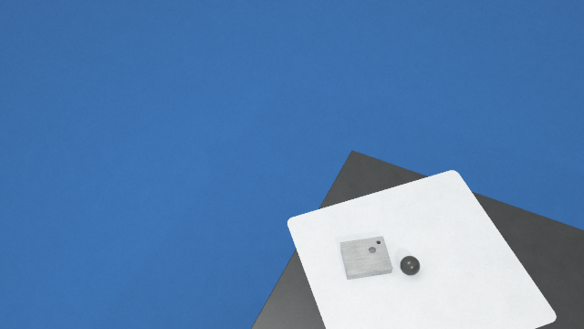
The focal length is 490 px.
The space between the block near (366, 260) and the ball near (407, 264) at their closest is 1.7cm.
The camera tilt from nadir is 39°.
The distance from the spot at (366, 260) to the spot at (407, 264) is 8.8cm.
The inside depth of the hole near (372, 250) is 1.2cm.
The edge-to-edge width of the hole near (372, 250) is 1.7cm.
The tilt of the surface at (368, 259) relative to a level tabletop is 0°.
